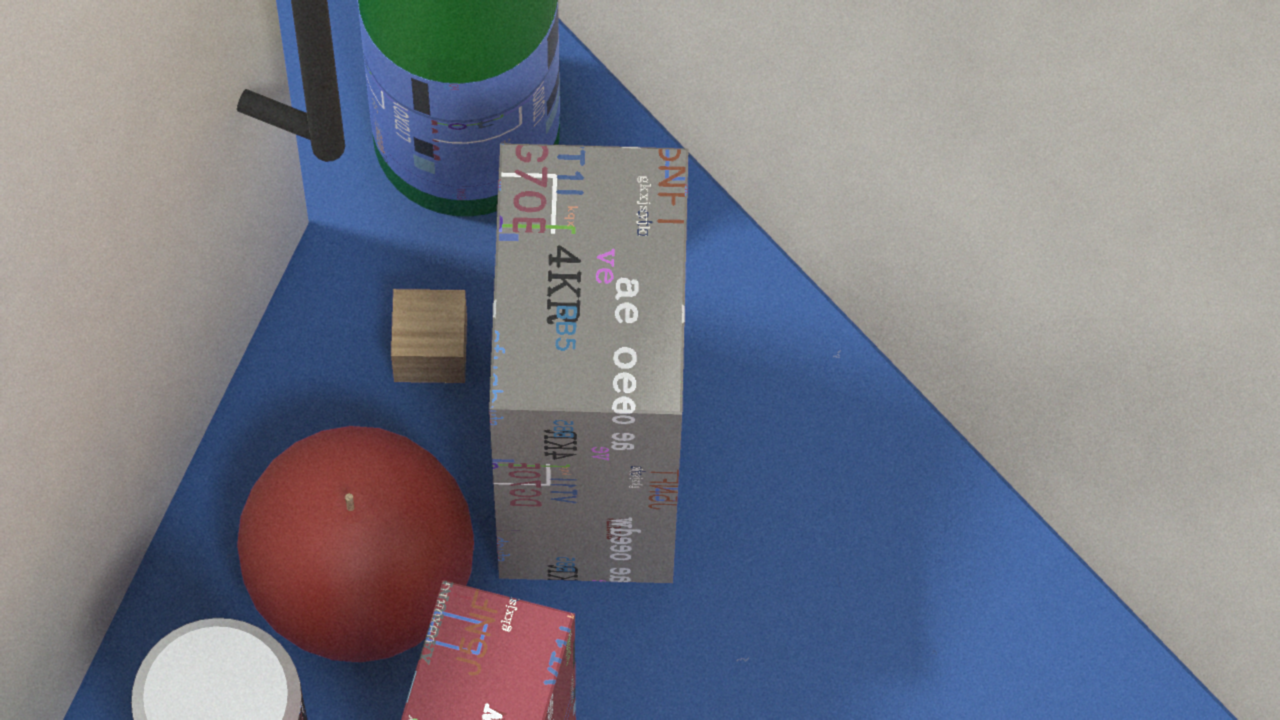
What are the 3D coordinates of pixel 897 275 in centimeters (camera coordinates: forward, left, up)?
(234.5, -13.6, 4.5)

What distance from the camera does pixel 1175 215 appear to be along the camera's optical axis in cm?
235.9

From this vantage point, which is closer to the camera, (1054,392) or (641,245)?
(641,245)

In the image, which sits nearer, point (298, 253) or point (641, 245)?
point (641, 245)

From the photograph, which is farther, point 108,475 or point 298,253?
point 298,253

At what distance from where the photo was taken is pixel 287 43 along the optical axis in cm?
161.4

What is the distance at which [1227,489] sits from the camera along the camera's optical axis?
2.302 metres

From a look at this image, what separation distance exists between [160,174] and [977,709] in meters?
0.356

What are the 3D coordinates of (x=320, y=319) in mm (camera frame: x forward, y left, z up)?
(1574, 114, 14)

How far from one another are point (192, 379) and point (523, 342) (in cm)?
16.3

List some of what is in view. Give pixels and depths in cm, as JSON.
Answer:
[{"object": "block", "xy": [429, 336], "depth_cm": 154.5}]

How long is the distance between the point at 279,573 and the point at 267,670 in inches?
3.62

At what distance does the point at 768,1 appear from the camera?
2.403 m

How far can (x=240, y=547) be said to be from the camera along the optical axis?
149.4cm

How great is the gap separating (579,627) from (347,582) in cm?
10.2

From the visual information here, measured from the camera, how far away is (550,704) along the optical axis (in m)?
1.332

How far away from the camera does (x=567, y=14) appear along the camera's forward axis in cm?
239.9

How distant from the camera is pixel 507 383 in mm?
1388
